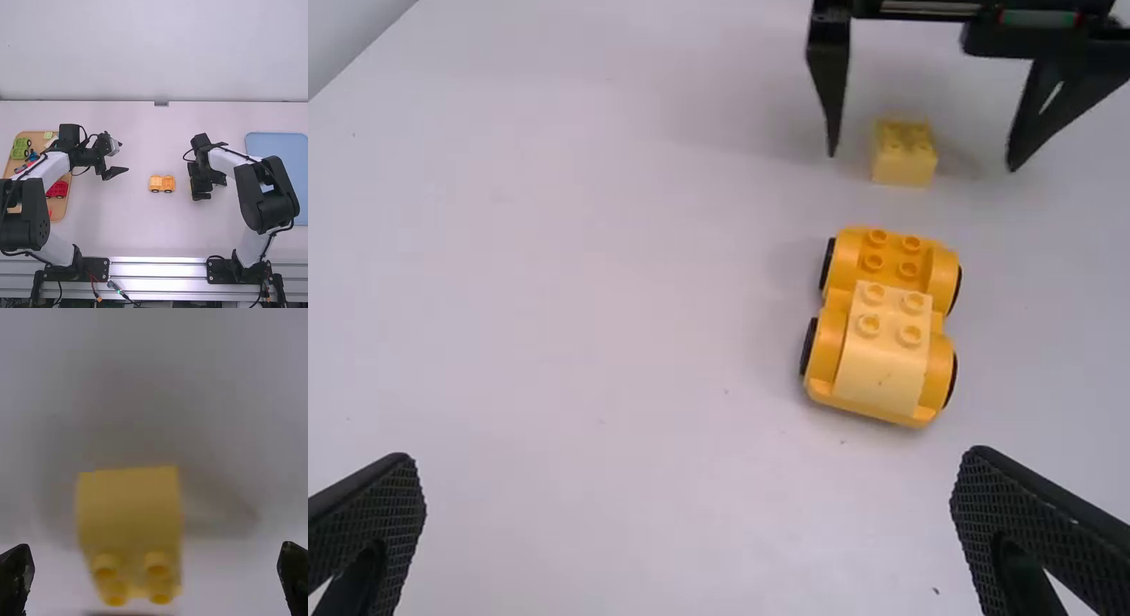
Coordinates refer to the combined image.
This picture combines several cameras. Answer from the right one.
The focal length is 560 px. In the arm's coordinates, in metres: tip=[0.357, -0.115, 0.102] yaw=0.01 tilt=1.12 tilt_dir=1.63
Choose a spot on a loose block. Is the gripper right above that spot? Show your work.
Loose block: pixel (902, 155)
Spot straight below the gripper: (731, 603)
Error right in the image: about 0.108 m
Error up in the image: about 0.213 m
Image right, in the arm's axes = (cos(yaw), sin(yaw)) = (cos(0.01), sin(0.01)) = (1.000, 0.010)
Image up, in the arm's axes = (-sin(yaw), cos(yaw)) = (-0.010, 1.000)
Move = error right * image right + error up * image up = 0.108 * (1.000, 0.010) + 0.213 * (-0.010, 1.000) = (0.106, 0.214) m
Target = tip + move = (0.357, -0.115) + (0.106, 0.214) = (0.463, 0.099) m
Distance to move = sqrt(0.106^2 + 0.214^2) = 0.239 m
Lined up (within 0.02 m)? 0.239 >= 0.02, so no
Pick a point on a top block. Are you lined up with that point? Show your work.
Top block: pixel (884, 361)
Spot straight below the gripper: (731, 603)
Error right in the image: about 0.066 m
Error up in the image: about 0.076 m
Image right, in the arm's axes = (cos(yaw), sin(yaw)) = (cos(0.01), sin(0.01)) = (1.000, 0.010)
Image up, in the arm's axes = (-sin(yaw), cos(yaw)) = (-0.010, 1.000)
Move = error right * image right + error up * image up = 0.066 * (1.000, 0.010) + 0.076 * (-0.010, 1.000) = (0.065, 0.077) m
Target = tip + move = (0.357, -0.115) + (0.065, 0.077) = (0.422, -0.038) m
Distance to move = sqrt(0.065^2 + 0.077^2) = 0.101 m
Lined up (within 0.02 m)? 0.101 >= 0.02, so no
